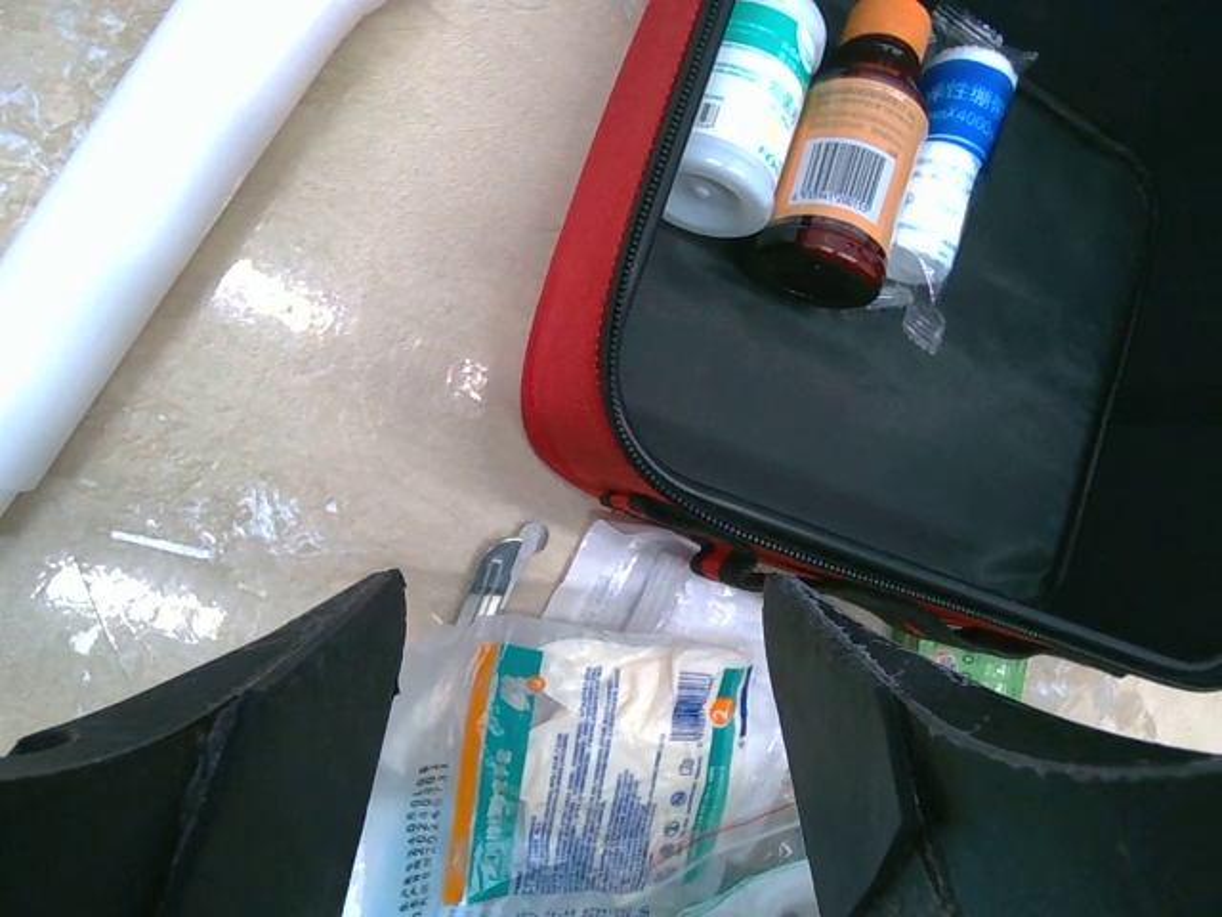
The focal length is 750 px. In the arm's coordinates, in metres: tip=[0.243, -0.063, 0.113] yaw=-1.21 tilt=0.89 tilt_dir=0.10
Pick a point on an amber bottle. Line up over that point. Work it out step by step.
Amber bottle: pixel (821, 249)
Spot straight below the gripper: (500, 542)
Offset right in the picture ≈ 0.090 m
Offset up in the picture ≈ 0.092 m
Picture right, in the arm's axes = (cos(yaw), sin(yaw)) = (cos(-1.21), sin(-1.21)) = (0.353, -0.936)
Picture up, in the arm's axes = (-sin(yaw), cos(yaw)) = (0.936, 0.353)
Move = offset right · picture right + offset up · picture up = 0.090 · (0.353, -0.936) + 0.092 · (0.936, 0.353) = (0.118, -0.052) m
Goal = tip + move = (0.243, -0.063) + (0.118, -0.052) = (0.361, -0.115) m
Distance to move = √(0.118² + (-0.052)²) = 0.129 m
Already lined up (within 0.02 m)? 0.129 ≥ 0.02, so no
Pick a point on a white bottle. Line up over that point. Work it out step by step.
White bottle: pixel (774, 46)
Spot straight below the gripper: (500, 542)
Offset right in the picture ≈ 0.069 m
Offset up in the picture ≈ 0.147 m
Picture right, in the arm's axes = (cos(yaw), sin(yaw)) = (cos(-1.21), sin(-1.21)) = (0.353, -0.936)
Picture up, in the arm's axes = (-sin(yaw), cos(yaw)) = (0.936, 0.353)
Move = offset right · picture right + offset up · picture up = 0.069 · (0.353, -0.936) + 0.147 · (0.936, 0.353) = (0.162, -0.013) m
Goal = tip + move = (0.243, -0.063) + (0.162, -0.013) = (0.405, -0.076) m
Distance to move = √(0.162² + (-0.013)²) = 0.163 m
Already lined up (within 0.02 m)? 0.163 ≥ 0.02, so no
